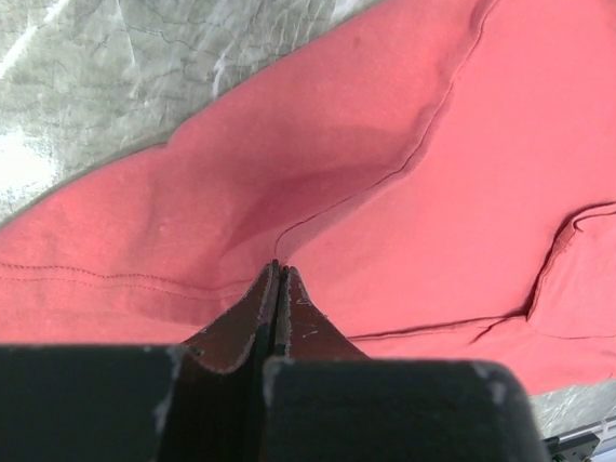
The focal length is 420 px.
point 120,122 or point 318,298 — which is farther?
point 318,298

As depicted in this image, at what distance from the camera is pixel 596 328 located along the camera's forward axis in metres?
0.439

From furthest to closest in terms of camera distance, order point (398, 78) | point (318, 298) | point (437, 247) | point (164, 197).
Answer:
point (437, 247) → point (318, 298) → point (398, 78) → point (164, 197)

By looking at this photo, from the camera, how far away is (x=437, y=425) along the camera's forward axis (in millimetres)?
31

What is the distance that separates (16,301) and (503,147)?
0.288m

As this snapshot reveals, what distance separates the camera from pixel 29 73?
0.518 ft

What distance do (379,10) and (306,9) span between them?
37 mm

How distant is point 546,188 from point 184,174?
25.6 cm

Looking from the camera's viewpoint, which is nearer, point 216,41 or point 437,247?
point 216,41

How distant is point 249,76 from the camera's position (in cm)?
19.1

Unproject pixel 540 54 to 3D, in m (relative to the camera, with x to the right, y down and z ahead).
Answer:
(0.139, -0.105, 0.252)

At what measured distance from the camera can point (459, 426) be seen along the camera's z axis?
0.031m

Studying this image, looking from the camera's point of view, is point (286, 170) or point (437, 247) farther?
point (437, 247)

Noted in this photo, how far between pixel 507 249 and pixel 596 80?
0.127 m

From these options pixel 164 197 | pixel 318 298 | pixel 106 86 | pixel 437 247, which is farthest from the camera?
pixel 437 247

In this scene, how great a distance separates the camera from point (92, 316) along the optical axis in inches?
8.44

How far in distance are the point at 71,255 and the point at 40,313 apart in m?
0.035

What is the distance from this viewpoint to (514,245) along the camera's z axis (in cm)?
32.2

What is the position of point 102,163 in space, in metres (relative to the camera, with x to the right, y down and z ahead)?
(-0.091, -0.030, 0.184)

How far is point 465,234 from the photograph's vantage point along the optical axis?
0.295 meters

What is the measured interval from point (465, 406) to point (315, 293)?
0.773 ft

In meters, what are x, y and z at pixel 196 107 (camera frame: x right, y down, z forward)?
(-0.050, -0.056, 0.189)

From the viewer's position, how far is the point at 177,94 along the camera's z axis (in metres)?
0.183
